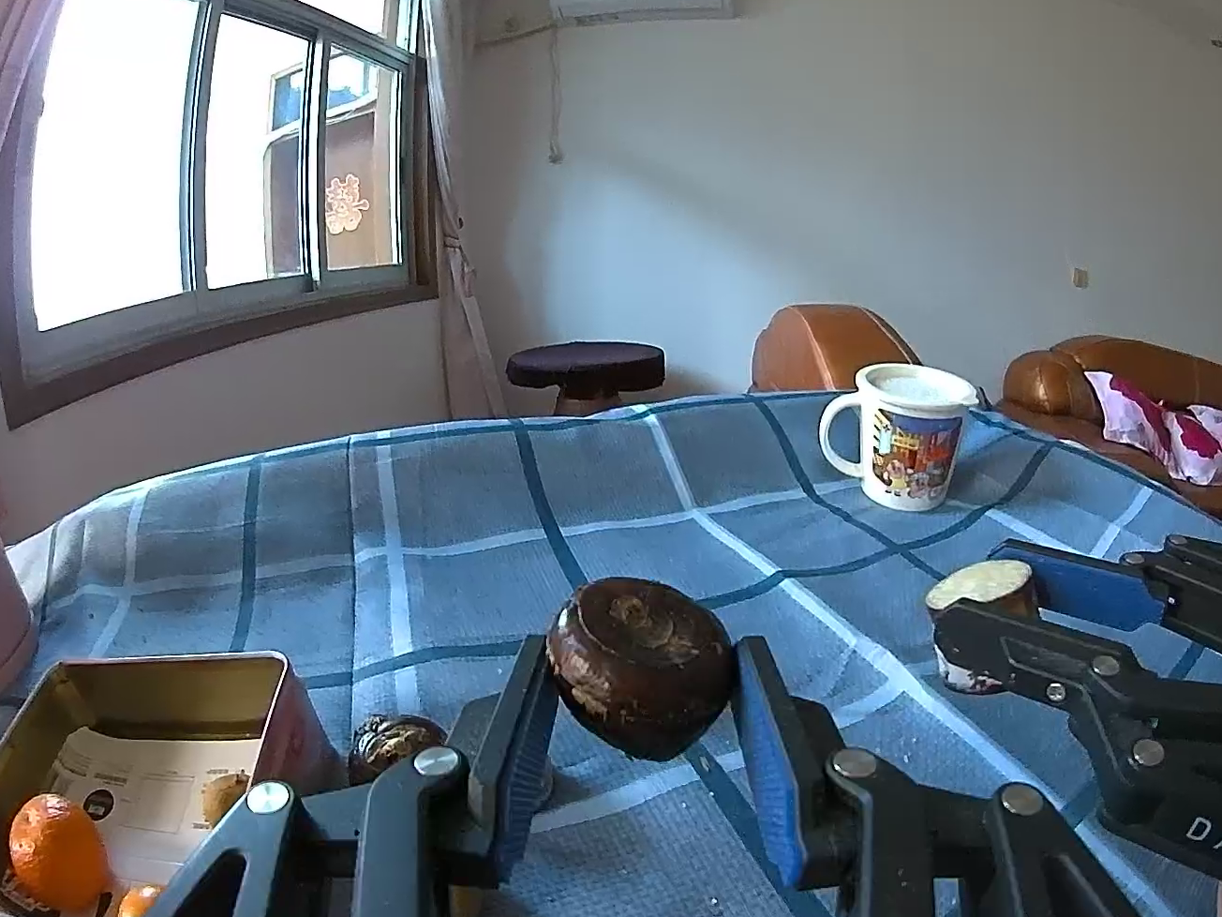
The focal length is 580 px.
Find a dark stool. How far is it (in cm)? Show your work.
Location: (588, 368)
Edge pixels: (507, 378), (663, 378)
Apparent size = 663 − 507 = 156 px
Actual size ≈ 59.1 cm
Depth = focal length × actual size ÷ apparent size = 580 × 59.1 ÷ 156 = 219.7 cm
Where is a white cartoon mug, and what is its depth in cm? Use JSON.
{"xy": [904, 439], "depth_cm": 39.0}
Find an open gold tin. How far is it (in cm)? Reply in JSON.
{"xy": [164, 670], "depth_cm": 17.5}
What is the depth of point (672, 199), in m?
2.247
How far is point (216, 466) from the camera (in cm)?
35.3
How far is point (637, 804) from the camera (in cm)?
18.7
